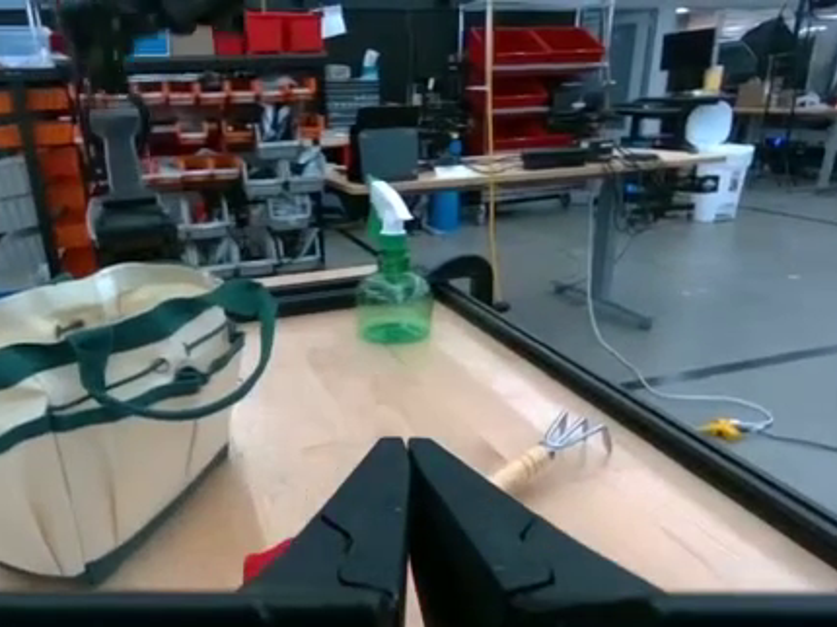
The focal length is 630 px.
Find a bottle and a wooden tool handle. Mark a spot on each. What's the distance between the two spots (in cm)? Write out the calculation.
Bottle: at (396, 293), depth ≈ 68.2 cm
Wooden tool handle: at (520, 470), depth ≈ 42.4 cm
Gap in the image plane ≈ 15.7 cm
Depth gap = 68.2 − 42.4 = 25.8 cm
Total distance = √(gap in the image plane² + depth gap²) = √(15.7² + 25.8²) = 30.2 cm
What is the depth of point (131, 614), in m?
0.034
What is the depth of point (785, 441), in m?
2.027
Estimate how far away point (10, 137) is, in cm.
250.3
